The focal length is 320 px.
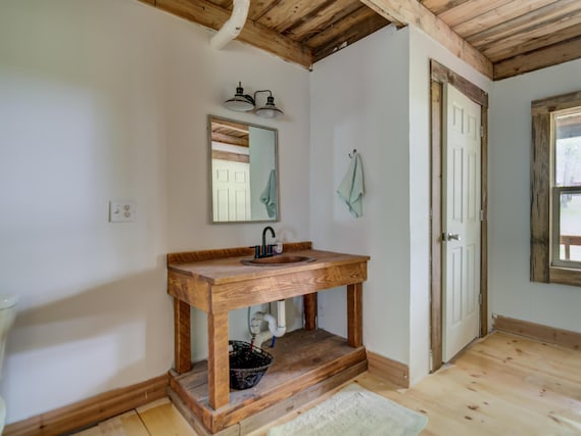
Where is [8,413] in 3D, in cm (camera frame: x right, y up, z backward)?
(-132, -92, -149)

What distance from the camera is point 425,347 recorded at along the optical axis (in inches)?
84.3

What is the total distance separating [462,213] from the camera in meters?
2.47

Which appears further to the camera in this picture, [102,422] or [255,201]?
[255,201]

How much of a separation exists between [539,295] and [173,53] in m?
3.42

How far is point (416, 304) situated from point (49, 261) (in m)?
2.11

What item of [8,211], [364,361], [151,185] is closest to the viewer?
[8,211]

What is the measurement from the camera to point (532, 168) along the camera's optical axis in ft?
8.88

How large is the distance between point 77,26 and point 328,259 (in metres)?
1.93

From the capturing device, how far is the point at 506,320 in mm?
2884

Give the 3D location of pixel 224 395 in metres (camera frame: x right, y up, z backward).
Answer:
(-0.33, -0.89, -1.58)

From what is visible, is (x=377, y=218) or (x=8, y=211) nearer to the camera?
(x=8, y=211)

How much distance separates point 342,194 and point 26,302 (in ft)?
6.29

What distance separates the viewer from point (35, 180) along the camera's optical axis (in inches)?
61.0

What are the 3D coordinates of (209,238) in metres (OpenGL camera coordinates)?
(-0.54, -0.14, -2.13)

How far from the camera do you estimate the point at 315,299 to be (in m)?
2.63

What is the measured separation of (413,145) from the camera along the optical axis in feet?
6.66

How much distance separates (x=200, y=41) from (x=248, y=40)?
0.38m

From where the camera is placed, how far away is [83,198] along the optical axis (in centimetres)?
168

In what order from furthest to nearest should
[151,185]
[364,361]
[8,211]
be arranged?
1. [364,361]
2. [151,185]
3. [8,211]

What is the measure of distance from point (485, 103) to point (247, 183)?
2.23 metres

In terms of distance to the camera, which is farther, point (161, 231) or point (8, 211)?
point (161, 231)

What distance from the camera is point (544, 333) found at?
2670 mm
